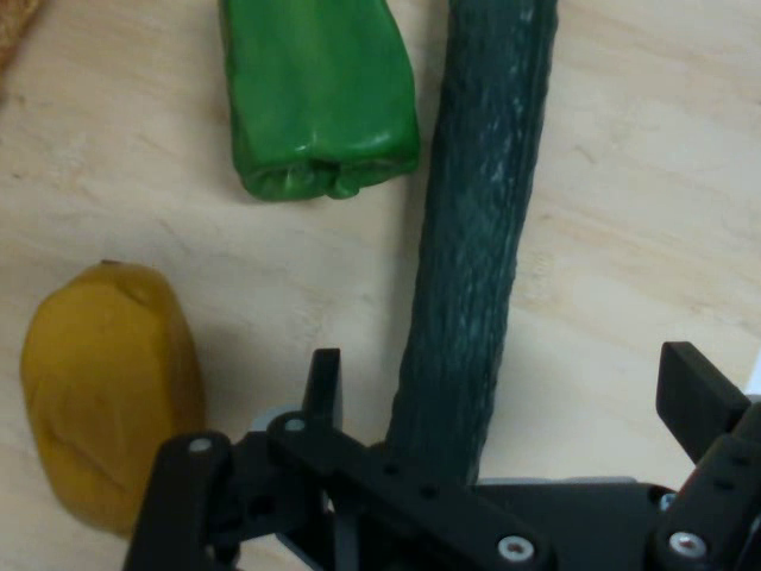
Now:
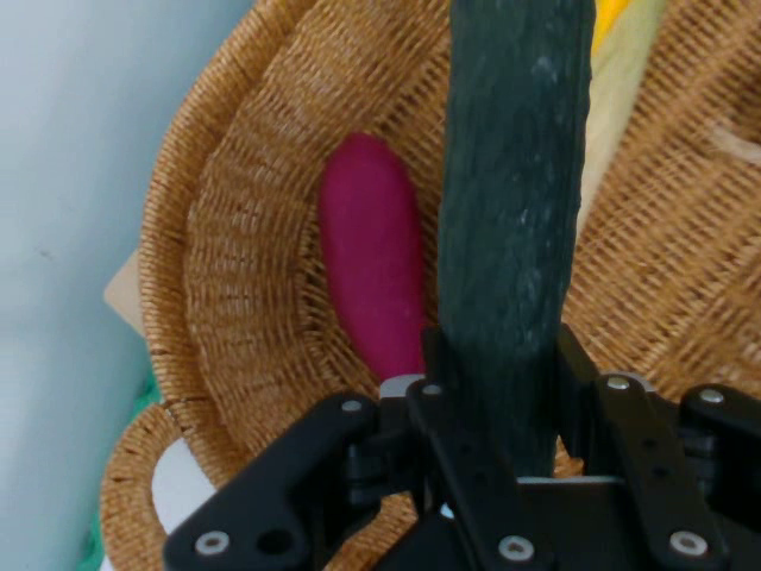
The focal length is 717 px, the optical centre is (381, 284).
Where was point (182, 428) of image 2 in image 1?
out of view
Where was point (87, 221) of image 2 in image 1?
out of view
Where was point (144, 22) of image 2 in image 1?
out of view
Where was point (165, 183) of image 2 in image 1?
out of view
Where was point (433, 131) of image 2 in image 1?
out of view
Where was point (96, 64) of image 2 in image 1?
out of view
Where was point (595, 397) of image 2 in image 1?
on the gripper
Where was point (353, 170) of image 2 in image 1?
out of view
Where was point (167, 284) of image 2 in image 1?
out of view
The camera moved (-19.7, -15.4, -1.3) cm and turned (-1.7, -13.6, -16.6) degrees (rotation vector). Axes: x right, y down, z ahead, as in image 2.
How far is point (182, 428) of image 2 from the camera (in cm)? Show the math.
In image 1: out of view, so can't triangulate
Estimated depth: about 28.9 cm
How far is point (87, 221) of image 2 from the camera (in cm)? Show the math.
In image 1: out of view, so can't triangulate
Estimated depth: about 48.3 cm
